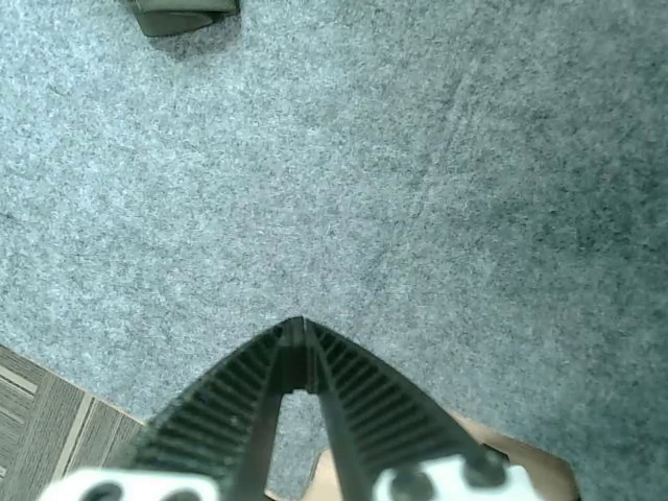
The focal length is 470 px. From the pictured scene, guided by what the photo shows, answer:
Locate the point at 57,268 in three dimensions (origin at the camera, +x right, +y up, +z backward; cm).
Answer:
(-16.6, -1.0, -28.7)

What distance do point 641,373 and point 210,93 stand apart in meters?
0.26

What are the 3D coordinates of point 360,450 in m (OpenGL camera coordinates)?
(0.005, -0.036, -0.086)

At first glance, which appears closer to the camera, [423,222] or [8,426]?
[423,222]

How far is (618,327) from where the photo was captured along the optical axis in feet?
0.75

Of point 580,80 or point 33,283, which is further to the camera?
point 33,283

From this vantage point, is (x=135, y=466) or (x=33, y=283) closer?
(x=135, y=466)

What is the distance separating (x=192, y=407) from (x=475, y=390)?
181 millimetres

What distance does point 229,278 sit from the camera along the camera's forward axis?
0.874 ft

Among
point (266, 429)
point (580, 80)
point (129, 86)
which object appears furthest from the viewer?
point (129, 86)

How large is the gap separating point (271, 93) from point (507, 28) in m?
0.12

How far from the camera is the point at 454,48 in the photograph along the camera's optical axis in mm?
234

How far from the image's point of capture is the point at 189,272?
0.888ft

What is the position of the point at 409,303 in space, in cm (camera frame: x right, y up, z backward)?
(4.1, -2.7, -24.6)

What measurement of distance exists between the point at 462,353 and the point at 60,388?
124.8cm

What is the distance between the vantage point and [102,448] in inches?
46.61

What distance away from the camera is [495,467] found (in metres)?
0.08

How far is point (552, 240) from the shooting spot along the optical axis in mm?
232

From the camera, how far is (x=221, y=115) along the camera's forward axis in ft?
0.85

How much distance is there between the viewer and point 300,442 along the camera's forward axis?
26.5 cm

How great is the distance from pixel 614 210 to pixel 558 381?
87 mm

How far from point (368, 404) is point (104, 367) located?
24.0 centimetres

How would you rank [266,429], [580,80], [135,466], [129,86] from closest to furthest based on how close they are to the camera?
[135,466] < [266,429] < [580,80] < [129,86]
